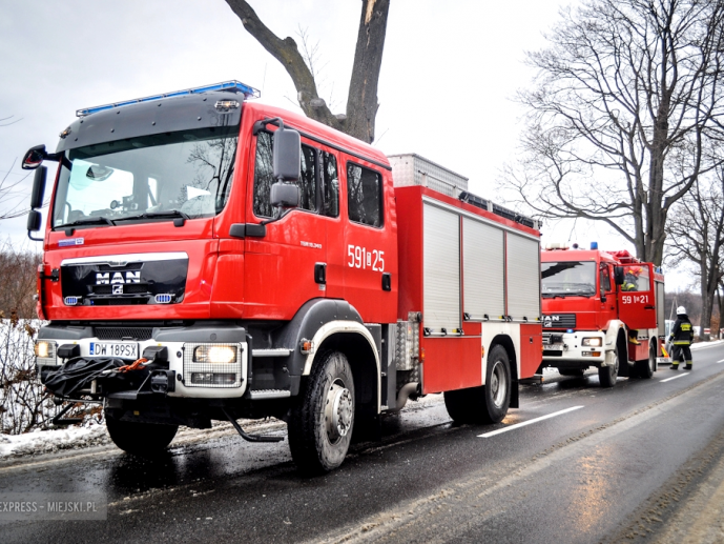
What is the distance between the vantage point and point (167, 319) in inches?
191

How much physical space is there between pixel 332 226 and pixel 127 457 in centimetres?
286

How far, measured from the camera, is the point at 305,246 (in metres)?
5.43

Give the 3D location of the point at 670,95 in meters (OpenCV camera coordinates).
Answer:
(11.86, -6.78, 25.53)

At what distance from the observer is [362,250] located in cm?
625

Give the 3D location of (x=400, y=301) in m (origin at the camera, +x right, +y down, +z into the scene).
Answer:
(0.41, 0.31, 7.06)

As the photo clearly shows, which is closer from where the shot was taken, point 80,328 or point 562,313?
point 80,328

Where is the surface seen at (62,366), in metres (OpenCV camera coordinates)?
(-2.28, 0.72, 5.07)

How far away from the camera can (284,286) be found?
17.0ft

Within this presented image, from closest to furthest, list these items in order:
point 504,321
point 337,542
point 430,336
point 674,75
point 337,542, point 430,336, point 504,321, point 674,75

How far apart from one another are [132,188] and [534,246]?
22.6ft

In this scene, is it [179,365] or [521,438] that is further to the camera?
[521,438]

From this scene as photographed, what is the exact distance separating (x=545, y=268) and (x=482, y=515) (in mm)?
10548

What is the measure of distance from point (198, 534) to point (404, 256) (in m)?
3.84

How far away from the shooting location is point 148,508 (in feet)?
14.8

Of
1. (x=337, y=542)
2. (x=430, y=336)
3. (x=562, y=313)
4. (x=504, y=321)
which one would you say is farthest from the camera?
(x=562, y=313)

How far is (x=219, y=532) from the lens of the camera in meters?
4.07

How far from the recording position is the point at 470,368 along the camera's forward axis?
803 centimetres

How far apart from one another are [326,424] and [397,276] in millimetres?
1974

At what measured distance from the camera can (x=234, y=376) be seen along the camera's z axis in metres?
4.63

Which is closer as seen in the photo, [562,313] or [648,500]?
[648,500]

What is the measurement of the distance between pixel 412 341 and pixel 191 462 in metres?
2.47

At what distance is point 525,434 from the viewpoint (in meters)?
7.85
